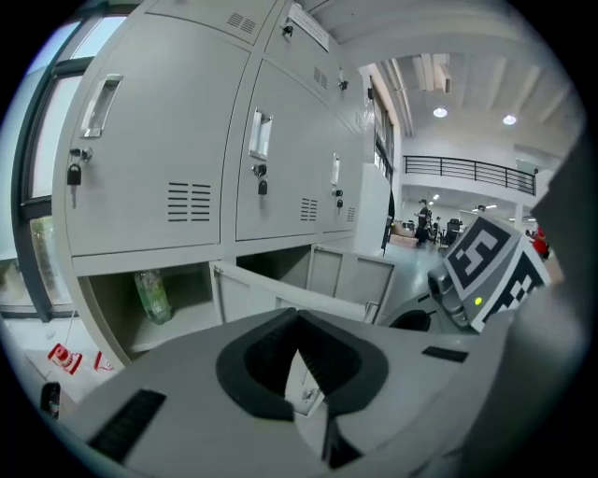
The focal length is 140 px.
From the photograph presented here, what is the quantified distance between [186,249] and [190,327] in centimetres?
24.7

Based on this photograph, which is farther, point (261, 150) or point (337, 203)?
point (337, 203)

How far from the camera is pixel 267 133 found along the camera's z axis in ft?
0.807

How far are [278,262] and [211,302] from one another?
0.970 ft

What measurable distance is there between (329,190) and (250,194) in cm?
26.9

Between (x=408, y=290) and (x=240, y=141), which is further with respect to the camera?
(x=408, y=290)

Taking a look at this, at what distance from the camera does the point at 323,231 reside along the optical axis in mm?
452

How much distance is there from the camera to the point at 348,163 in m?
0.493

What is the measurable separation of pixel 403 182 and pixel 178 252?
22.985 ft

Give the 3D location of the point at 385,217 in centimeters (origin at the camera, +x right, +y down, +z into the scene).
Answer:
(64.0, -13.0, 93.1)

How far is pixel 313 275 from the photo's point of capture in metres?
0.454

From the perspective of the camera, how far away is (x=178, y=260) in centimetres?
18.4

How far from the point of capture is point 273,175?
28.0 centimetres

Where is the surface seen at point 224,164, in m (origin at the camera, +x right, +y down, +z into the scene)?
(-0.123, -0.120, 0.207)

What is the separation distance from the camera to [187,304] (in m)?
0.339

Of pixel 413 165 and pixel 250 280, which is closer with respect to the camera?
pixel 250 280

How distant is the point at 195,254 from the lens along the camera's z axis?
203mm

